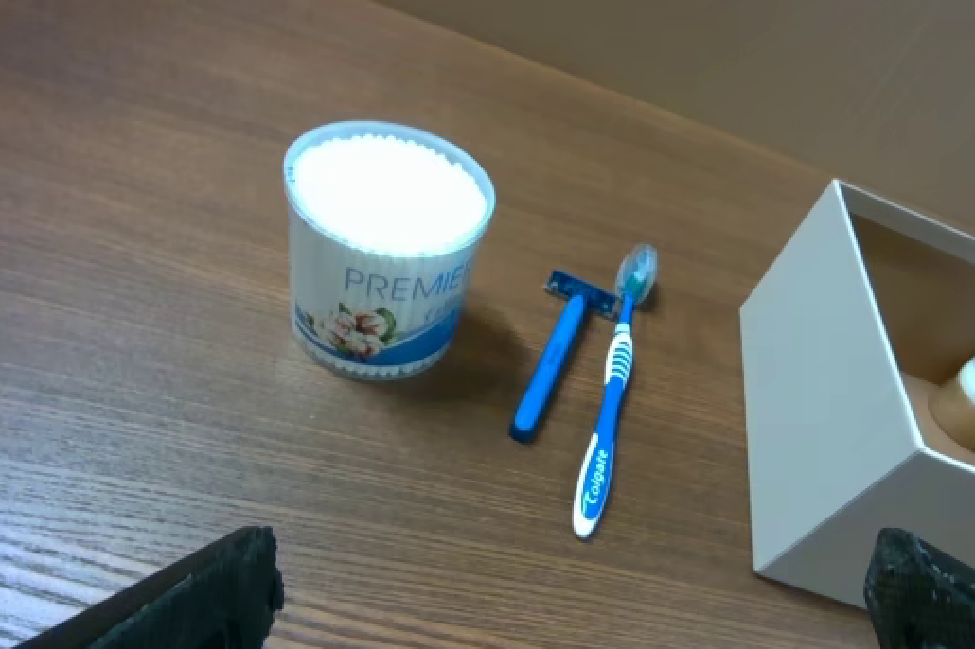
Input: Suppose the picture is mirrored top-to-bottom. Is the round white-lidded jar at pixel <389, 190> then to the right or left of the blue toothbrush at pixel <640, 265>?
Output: left
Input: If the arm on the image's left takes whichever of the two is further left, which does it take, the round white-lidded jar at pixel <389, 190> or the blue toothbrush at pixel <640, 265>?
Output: the round white-lidded jar
